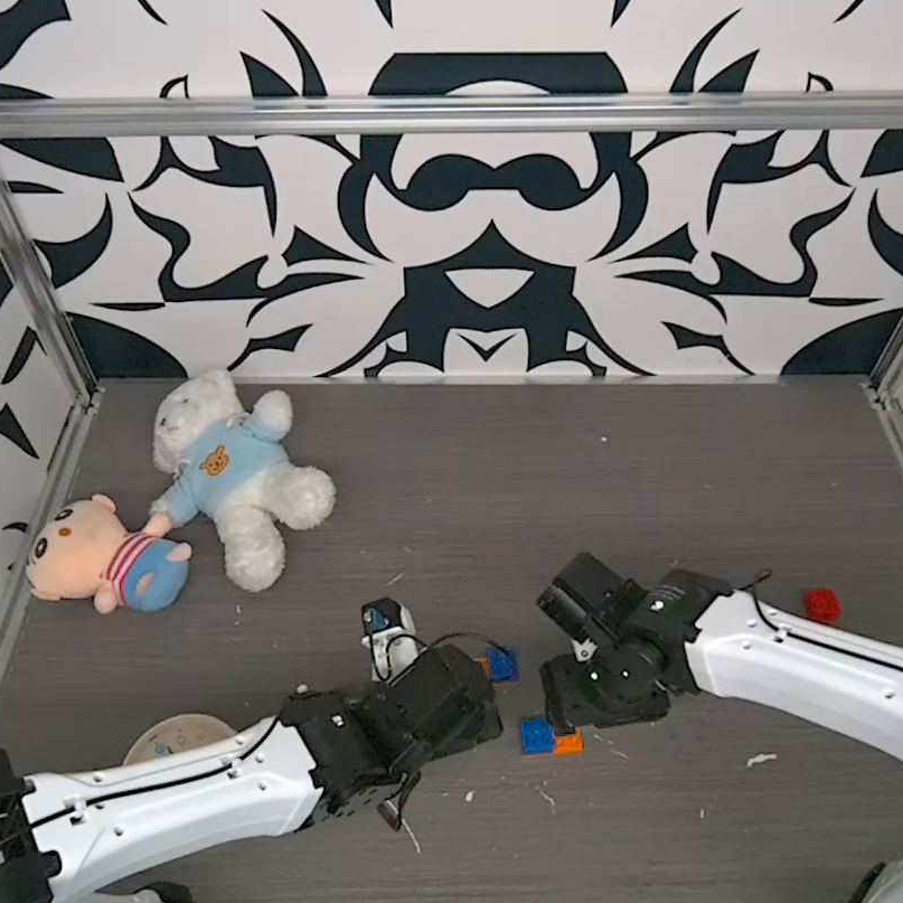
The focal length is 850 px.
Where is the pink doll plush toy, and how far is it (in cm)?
(147, 571), 93.8 cm
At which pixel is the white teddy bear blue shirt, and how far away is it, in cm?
(248, 488), 101.6 cm
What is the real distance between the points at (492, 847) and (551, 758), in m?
0.106
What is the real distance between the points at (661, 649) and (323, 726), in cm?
24.7
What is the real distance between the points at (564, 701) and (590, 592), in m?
0.137
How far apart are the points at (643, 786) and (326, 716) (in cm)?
41.8
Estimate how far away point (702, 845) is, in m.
0.843
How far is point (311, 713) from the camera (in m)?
0.595
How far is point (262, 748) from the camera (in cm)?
54.3
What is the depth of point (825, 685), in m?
0.526
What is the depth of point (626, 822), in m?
0.848
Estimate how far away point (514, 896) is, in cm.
80.5
